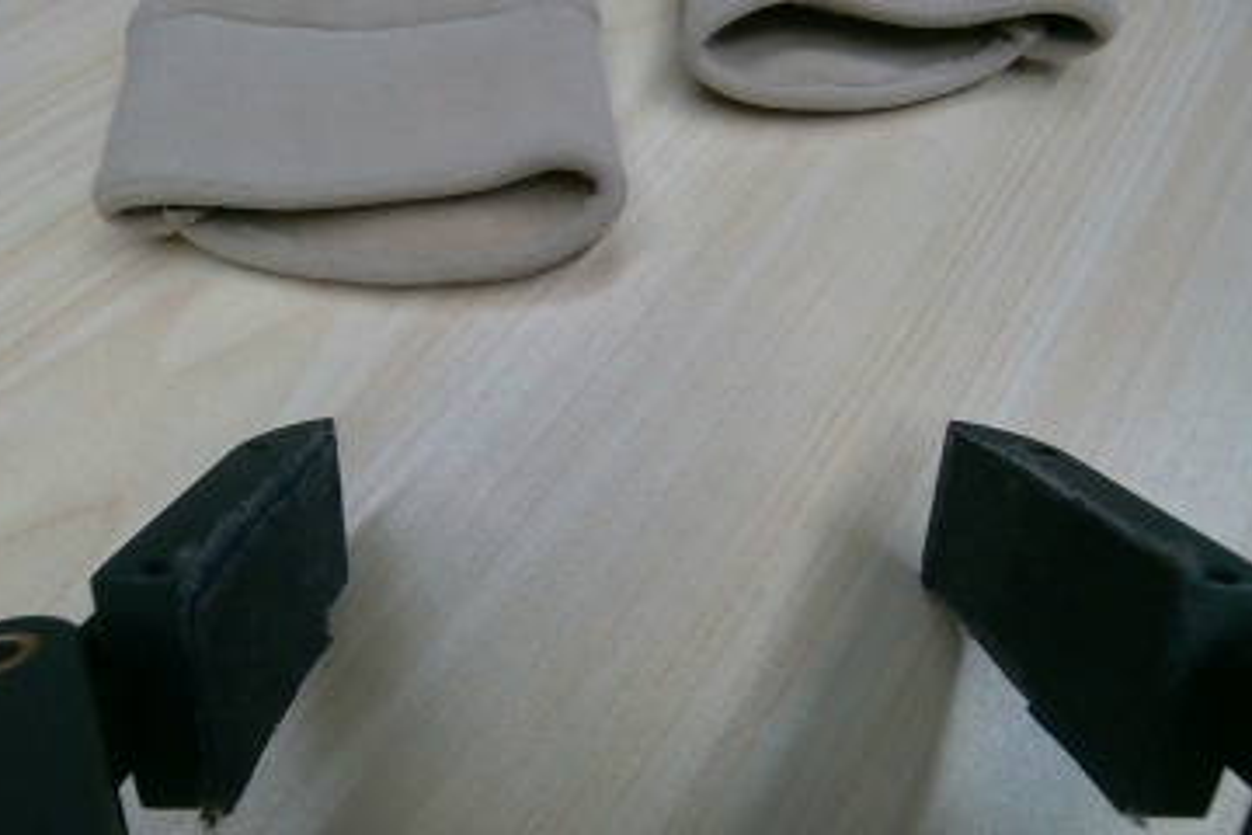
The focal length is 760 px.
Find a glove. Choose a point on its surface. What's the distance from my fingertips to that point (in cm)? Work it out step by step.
Where the fingertips would meet: at (635, 468), depth ≈ 11.4 cm
Glove: at (363, 140), depth ≈ 13.5 cm
Ahead = object depth - fingertip depth = 13.5 - 11.4 = 2.1 cm
Right of the fingertips ≈ -4.7 cm
Down from the fingertips ≈ -5.7 cm
Distance = √(ahead² + right² + down²) = √(2.1² + (-4.7)² + (-5.7)²) = 7.7 cm
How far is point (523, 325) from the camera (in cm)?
12.4
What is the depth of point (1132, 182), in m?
0.139
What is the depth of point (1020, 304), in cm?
12.6
